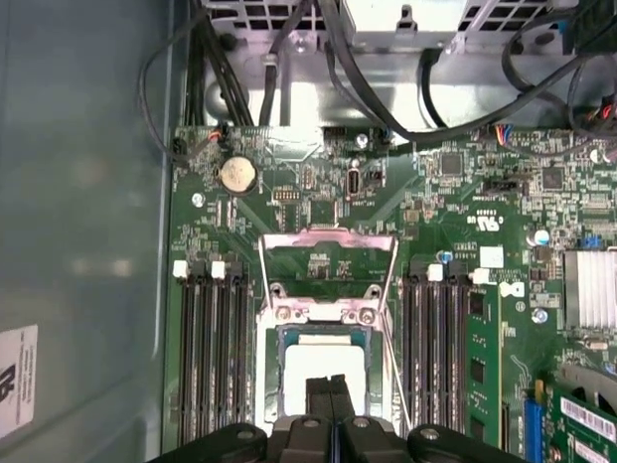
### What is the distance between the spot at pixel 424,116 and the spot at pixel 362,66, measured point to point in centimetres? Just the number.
5.1

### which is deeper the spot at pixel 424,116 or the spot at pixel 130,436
spot at pixel 424,116

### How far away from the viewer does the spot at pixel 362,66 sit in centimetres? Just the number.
24.9

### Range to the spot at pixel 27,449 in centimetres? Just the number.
12.0

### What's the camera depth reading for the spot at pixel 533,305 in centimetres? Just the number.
22.1

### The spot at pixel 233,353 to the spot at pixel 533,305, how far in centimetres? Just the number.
17.0

